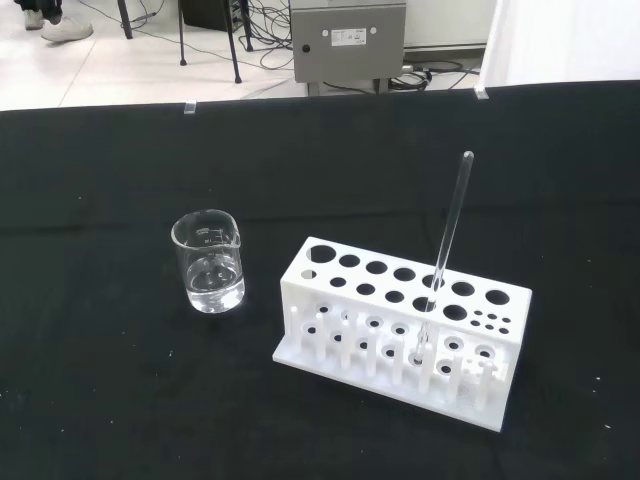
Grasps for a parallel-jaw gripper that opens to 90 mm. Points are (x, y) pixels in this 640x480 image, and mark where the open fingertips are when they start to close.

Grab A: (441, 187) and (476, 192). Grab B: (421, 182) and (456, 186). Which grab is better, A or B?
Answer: A

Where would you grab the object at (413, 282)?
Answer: [[427, 178], [483, 206]]

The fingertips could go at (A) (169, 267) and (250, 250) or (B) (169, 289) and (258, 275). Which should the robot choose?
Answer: A

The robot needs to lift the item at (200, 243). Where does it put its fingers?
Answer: [[166, 256], [249, 241]]

